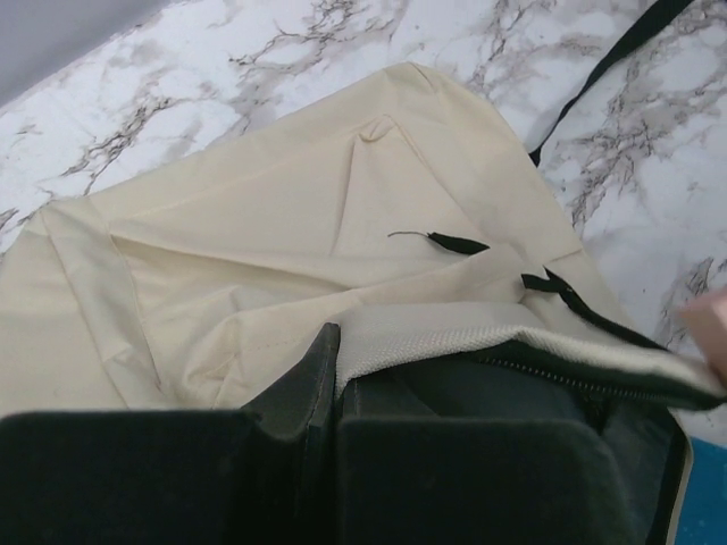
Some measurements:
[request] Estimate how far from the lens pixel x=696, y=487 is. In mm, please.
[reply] 305 mm.
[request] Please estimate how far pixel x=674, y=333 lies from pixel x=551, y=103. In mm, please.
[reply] 224 mm.
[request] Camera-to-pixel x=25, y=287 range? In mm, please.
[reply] 305 mm.
